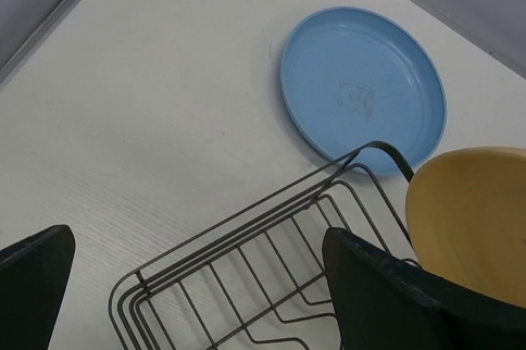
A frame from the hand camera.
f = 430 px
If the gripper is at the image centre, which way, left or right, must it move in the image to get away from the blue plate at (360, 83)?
left
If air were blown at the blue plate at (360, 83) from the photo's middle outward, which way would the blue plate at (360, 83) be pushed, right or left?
right
